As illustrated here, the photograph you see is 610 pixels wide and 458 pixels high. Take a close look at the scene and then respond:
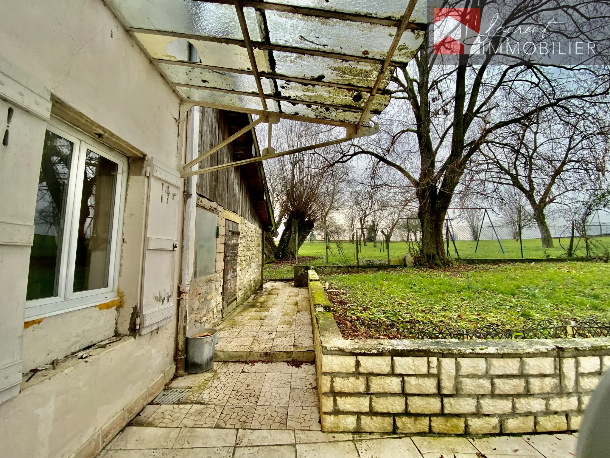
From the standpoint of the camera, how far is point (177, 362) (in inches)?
126

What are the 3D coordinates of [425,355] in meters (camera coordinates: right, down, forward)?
(1.10, 1.16, 2.31)

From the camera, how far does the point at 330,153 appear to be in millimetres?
10672

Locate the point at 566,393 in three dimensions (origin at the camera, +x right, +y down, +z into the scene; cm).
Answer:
(245, 153, 235)

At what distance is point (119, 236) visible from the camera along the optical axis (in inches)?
95.8

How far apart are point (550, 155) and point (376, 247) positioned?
6.27 m

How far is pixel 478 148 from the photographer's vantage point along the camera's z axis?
738cm

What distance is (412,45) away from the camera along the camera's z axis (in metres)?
2.06

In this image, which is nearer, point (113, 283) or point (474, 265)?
point (113, 283)

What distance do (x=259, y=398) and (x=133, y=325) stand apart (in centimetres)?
154

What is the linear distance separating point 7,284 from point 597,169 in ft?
30.9

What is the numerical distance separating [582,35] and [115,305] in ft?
36.8

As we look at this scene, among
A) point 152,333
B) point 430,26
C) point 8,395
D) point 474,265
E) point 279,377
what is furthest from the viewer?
point 474,265

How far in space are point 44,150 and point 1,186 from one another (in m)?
0.56

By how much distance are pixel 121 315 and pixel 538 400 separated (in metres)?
3.97

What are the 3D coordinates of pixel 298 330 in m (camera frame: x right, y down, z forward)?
(-0.13, 1.89, 4.68)

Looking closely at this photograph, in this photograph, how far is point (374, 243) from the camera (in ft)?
37.3

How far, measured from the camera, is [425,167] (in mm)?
8914

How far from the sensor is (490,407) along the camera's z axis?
7.52 ft

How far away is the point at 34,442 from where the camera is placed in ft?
4.83

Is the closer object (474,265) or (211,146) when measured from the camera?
(211,146)

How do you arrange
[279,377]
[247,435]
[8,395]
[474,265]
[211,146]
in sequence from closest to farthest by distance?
[8,395] → [247,435] → [279,377] → [211,146] → [474,265]

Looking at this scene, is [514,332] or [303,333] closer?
[514,332]
